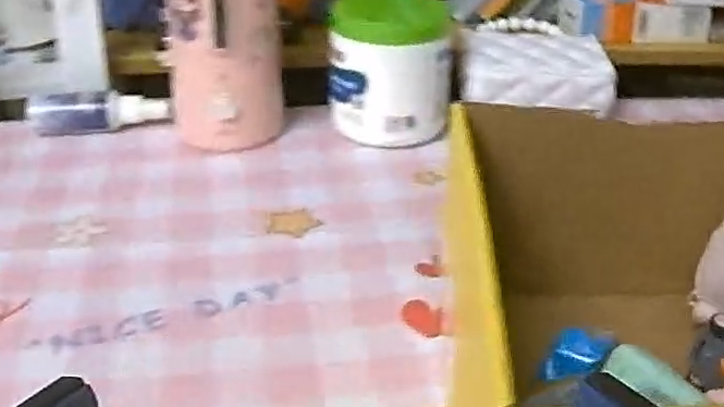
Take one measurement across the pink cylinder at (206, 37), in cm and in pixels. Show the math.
True span ~ 8.5 cm
Endpoints: (166, 40), (279, 33)
Span in the image = sqrt((279 - 166)**2 + (40 - 33)**2) = 113 px
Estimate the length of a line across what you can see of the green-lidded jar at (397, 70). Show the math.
True span ~ 9.6 cm
Endpoints: (328, 69), (453, 71)
Span in the image = sqrt((453 - 328)**2 + (71 - 69)**2) = 125 px
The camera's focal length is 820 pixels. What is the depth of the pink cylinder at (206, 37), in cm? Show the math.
Depth = focal length * true span / span in the image = 820 * 8.5 / 113 = 61.7 cm
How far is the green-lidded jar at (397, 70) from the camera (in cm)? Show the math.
Depth = focal length * true span / span in the image = 820 * 9.6 / 125 = 63.0 cm
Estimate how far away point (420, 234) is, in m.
0.524
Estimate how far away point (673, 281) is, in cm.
44.6
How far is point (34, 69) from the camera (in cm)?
78.8
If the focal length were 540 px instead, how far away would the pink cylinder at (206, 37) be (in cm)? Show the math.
Depth = focal length * true span / span in the image = 540 * 8.5 / 113 = 40.6 cm
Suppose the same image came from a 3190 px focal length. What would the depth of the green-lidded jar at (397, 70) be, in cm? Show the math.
Depth = focal length * true span / span in the image = 3190 * 9.6 / 125 = 245.0 cm
